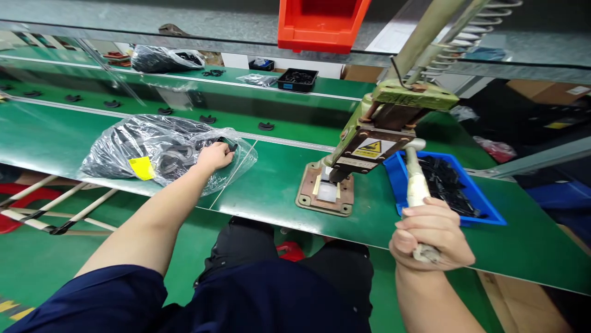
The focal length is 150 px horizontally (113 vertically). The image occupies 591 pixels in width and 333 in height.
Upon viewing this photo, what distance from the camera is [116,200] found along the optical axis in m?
1.034

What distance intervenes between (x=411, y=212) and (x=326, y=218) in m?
0.262

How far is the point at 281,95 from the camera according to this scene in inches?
44.12

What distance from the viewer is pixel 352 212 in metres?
0.479

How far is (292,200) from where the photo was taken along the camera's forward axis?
472mm

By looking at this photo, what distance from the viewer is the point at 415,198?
0.252 metres

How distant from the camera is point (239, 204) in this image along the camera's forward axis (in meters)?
0.433

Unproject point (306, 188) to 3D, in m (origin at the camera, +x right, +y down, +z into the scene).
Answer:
(0.032, 0.093, 0.465)

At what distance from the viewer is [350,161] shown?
31.5cm

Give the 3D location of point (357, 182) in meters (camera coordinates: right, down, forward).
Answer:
(0.232, 0.079, 0.584)

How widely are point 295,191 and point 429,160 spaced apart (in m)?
0.555

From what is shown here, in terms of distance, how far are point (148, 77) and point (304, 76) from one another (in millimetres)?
1226

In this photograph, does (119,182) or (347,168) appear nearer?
(347,168)

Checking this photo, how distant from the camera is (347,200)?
0.462m

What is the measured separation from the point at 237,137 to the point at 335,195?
1.365 feet

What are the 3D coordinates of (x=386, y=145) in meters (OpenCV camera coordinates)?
(0.146, -0.045, 0.256)

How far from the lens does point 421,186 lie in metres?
0.265

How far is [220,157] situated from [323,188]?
13.27 inches

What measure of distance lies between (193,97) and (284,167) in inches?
92.54
